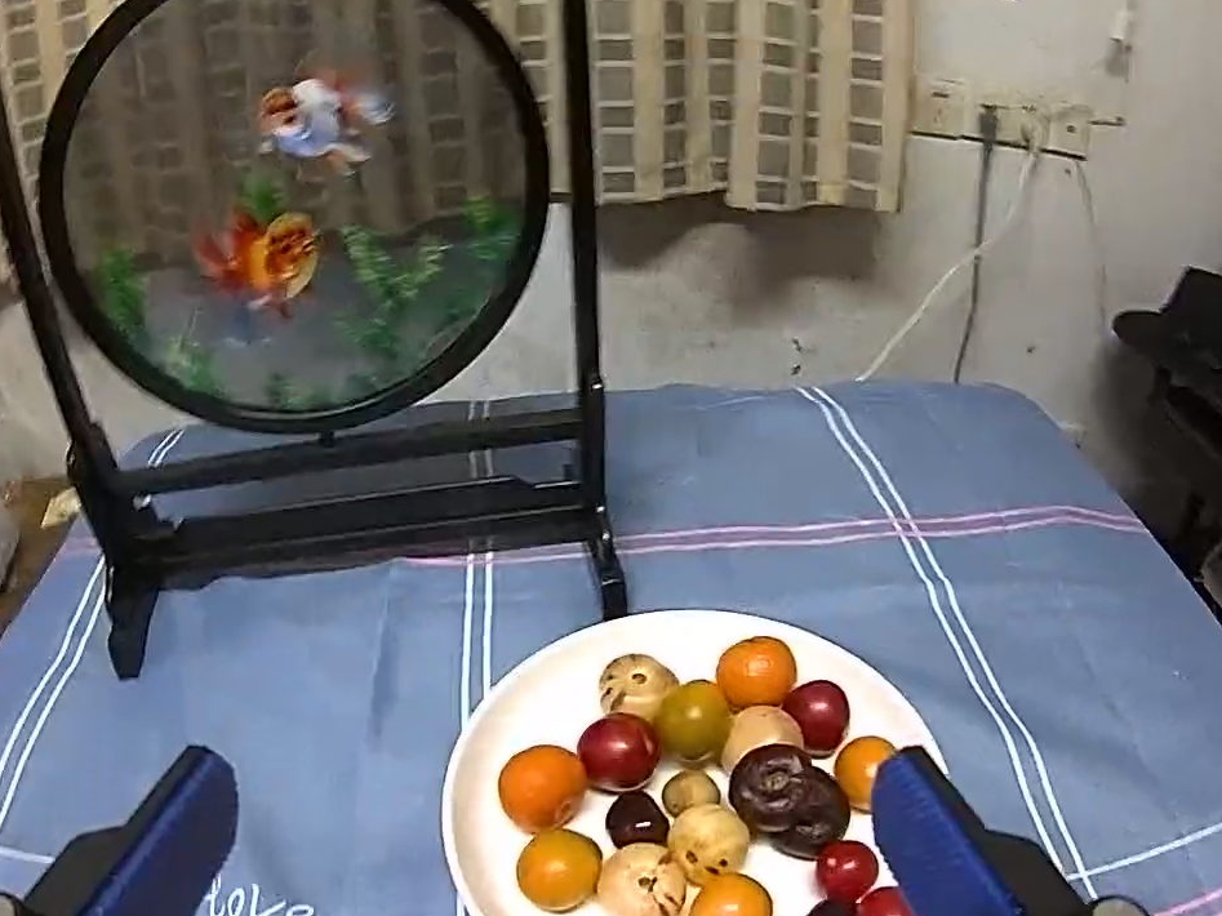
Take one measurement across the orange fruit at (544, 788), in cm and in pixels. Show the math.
Real size ≈ 4.2 cm
Edges: (498, 788), (586, 788)
Size in pixels = 586 - 498 = 88 px
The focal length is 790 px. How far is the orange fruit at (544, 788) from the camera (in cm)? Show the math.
Distance from the camera = focal length * real size / size in pixels = 790 * 4.2 / 88 = 37.7 cm
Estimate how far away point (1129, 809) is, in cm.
33.6
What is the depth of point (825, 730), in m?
0.387
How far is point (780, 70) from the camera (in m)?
0.792
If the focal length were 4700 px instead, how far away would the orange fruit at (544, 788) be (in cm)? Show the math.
Distance from the camera = focal length * real size / size in pixels = 4700 * 4.2 / 88 = 224.3 cm
